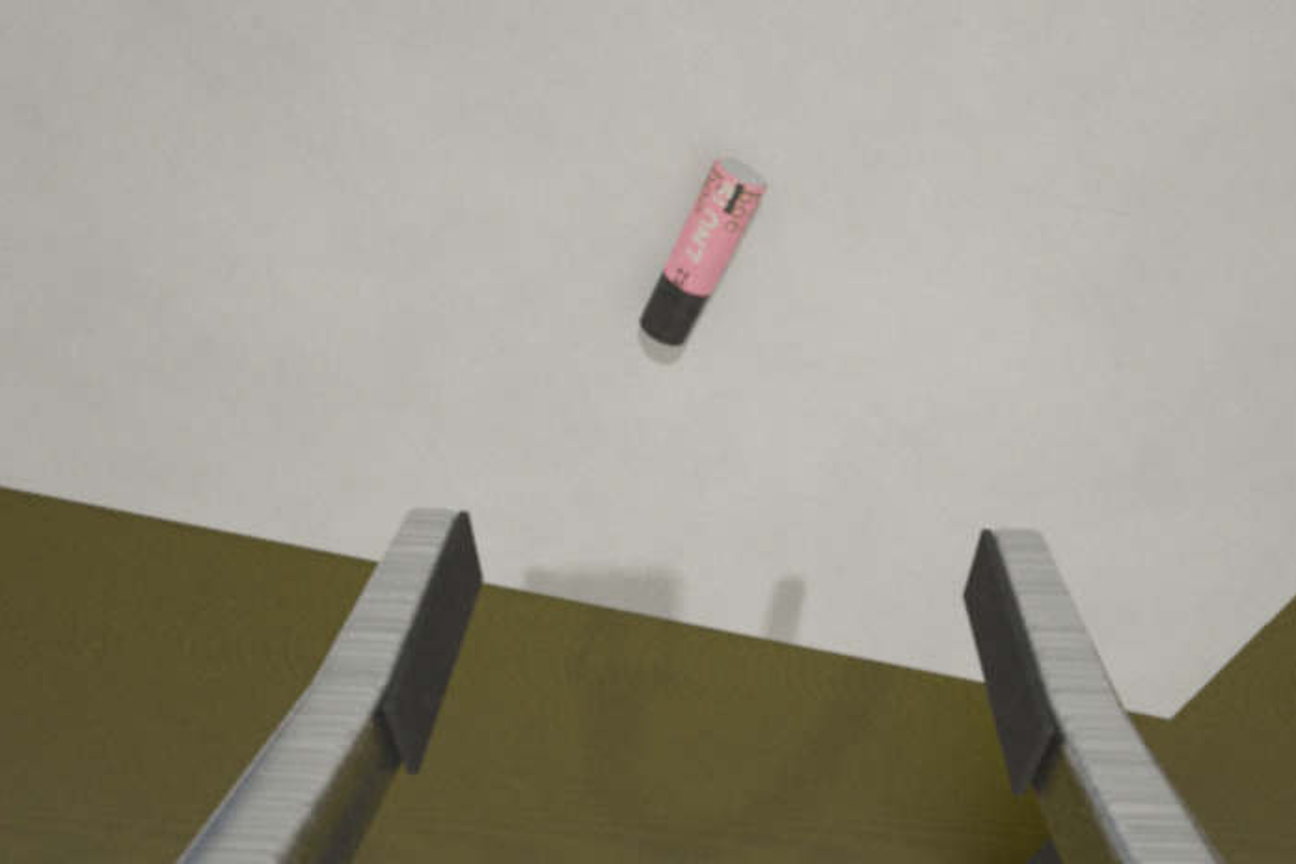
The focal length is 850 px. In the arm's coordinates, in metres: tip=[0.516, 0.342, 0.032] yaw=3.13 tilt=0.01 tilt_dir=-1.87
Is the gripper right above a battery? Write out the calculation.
Battery: at (702, 250)
Spot straight below the gripper: (733, 243)
Offset right in the picture ≈ -0.008 m
Offset up in the picture ≈ -0.001 m
Picture right, in the arm's axes = (cos(yaw), sin(yaw)) = (cos(3.13), sin(3.13)) = (-1.000, 0.012)
Picture up, in the arm's axes = (-sin(yaw), cos(yaw)) = (-0.012, -1.000)
Move = offset right × picture right + offset up × picture up = -0.008 × (-1.000, 0.012) + (-0.001) × (-0.012, -1.000) = (0.008, 0.001) m
Goal = tip + move = (0.516, 0.342) + (0.008, 0.001) = (0.524, 0.343) m
Distance to move = √(0.008² + 0.001²) = 0.008 m
Lined up (within 0.02 m)? 0.008 < 0.02, so yes
